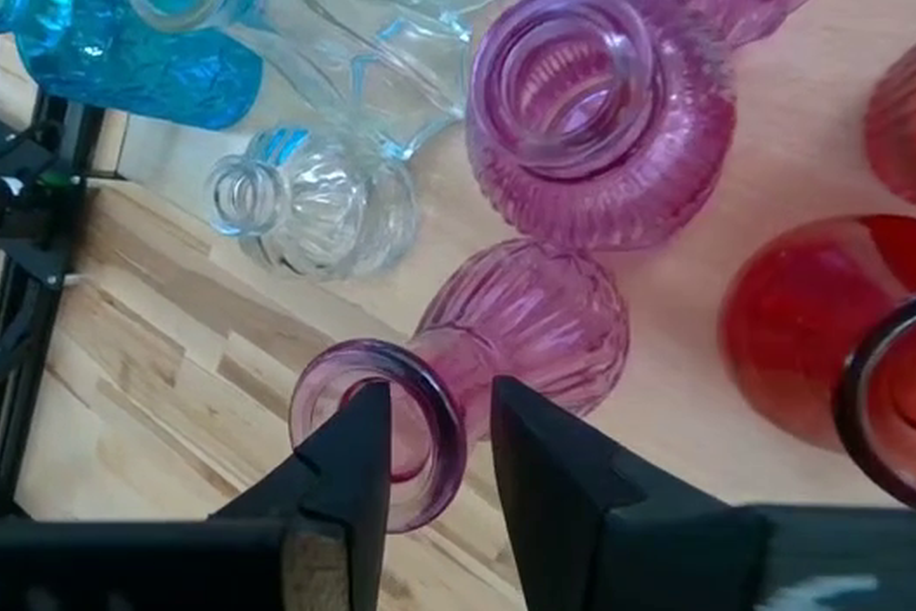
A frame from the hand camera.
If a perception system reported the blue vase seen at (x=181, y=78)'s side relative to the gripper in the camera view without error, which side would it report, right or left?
left
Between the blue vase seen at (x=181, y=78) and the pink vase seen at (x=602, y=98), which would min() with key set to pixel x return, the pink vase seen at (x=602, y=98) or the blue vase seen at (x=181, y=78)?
the blue vase
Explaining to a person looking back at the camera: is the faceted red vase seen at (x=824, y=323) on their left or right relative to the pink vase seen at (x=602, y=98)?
left
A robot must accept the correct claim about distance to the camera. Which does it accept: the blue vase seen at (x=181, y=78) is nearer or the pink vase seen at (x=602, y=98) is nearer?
the pink vase is nearer
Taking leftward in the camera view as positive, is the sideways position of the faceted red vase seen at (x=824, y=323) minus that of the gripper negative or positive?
negative
